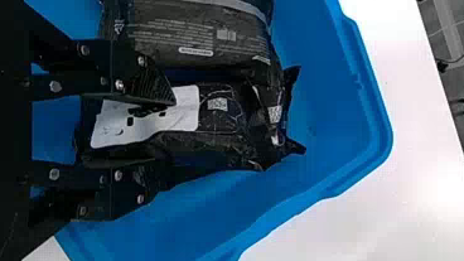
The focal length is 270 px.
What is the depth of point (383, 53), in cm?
33.2
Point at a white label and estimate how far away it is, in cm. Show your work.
Pixel: (183, 115)
Edge pixels: (95, 127), (199, 105)
Size in the image = sqrt((199 - 95)**2 + (127 - 105)**2) = 106 px
True size ~ 6.2 cm
Depth = focal length * true size / size in the image = 270 * 6.2 / 106 = 15.8 cm
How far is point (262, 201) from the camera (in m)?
0.216
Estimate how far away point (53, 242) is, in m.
0.204
